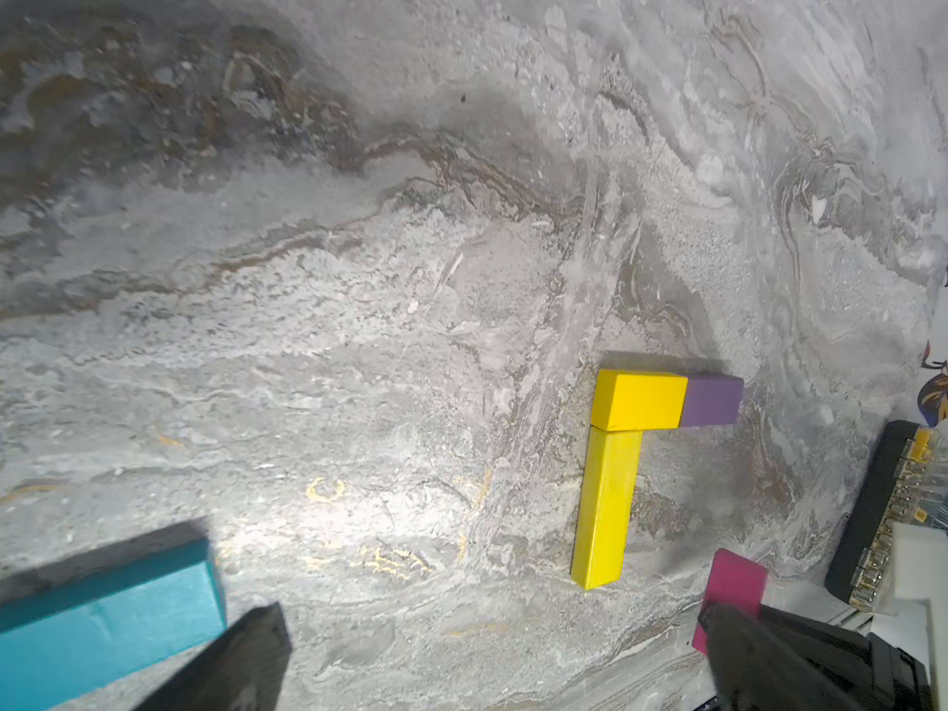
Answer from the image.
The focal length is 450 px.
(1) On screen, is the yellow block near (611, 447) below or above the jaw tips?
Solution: Above.
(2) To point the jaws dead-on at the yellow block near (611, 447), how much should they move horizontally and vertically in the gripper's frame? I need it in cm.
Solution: right by 6.2 / down by 5.2
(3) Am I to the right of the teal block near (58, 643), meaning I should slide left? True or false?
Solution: True.
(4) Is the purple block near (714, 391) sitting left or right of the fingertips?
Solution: right
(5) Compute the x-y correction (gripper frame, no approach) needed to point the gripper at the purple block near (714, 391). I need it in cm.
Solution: right by 13.6 / down by 4.4
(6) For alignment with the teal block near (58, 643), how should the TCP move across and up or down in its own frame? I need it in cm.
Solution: left by 13.2 / down by 3.9
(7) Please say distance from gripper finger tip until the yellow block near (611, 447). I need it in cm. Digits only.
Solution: 16.2
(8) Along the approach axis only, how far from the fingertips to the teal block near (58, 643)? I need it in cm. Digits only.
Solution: 2.5
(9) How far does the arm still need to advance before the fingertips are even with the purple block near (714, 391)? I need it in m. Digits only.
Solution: 0.186
